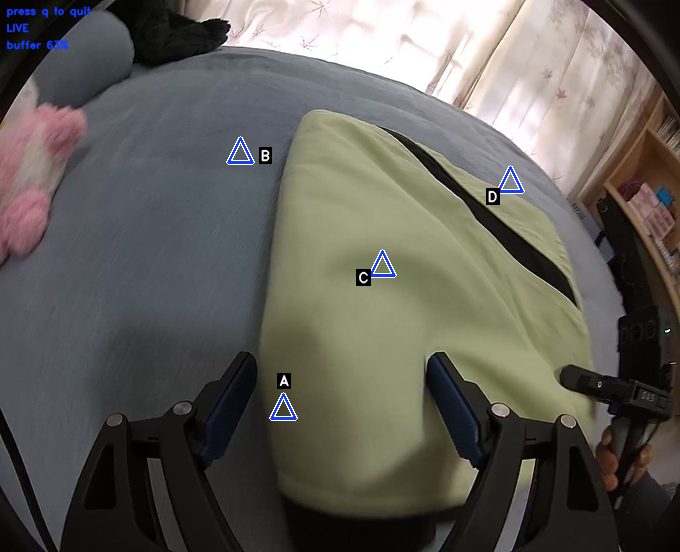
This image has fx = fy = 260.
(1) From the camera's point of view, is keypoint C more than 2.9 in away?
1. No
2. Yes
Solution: 2. Yes
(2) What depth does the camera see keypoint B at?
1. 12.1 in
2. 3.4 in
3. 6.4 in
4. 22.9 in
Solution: 3. 6.4 in
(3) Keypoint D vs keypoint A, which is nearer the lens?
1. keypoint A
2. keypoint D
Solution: 1. keypoint A
